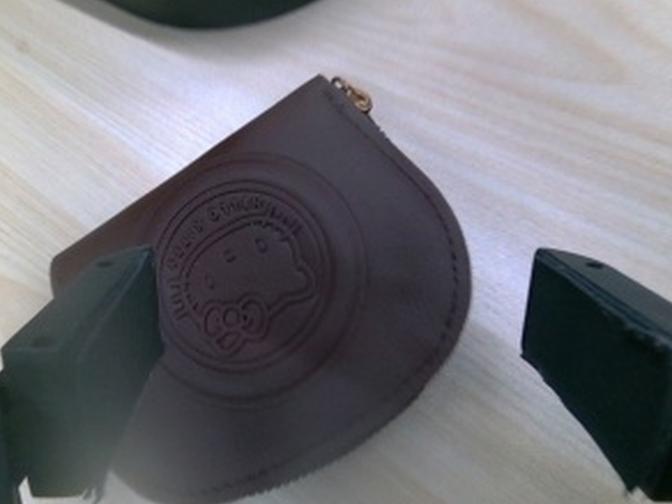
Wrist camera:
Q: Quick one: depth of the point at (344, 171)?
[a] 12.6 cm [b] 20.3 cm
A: [a] 12.6 cm
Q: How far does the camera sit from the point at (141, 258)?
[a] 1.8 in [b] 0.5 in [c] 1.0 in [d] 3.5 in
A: [d] 3.5 in
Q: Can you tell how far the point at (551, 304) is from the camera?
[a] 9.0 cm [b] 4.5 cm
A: [a] 9.0 cm
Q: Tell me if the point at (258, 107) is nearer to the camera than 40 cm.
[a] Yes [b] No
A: [a] Yes
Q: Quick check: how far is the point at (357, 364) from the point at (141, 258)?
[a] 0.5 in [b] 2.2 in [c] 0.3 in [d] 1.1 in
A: [b] 2.2 in
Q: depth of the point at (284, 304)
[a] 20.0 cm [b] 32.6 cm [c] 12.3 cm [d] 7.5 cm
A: [c] 12.3 cm
